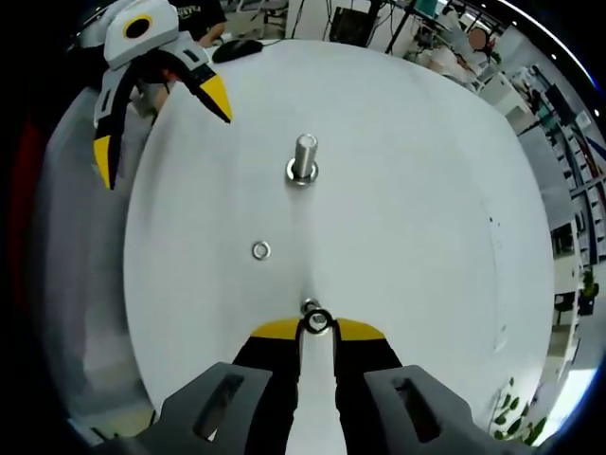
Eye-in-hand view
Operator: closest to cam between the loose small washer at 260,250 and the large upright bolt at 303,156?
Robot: The large upright bolt
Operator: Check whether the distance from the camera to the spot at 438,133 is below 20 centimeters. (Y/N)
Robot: N
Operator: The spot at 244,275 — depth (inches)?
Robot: 8 inches
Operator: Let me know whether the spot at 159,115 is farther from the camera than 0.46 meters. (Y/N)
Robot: N
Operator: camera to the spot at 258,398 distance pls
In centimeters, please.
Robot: 4 centimeters
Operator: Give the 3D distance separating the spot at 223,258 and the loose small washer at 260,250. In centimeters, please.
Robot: 4 centimeters
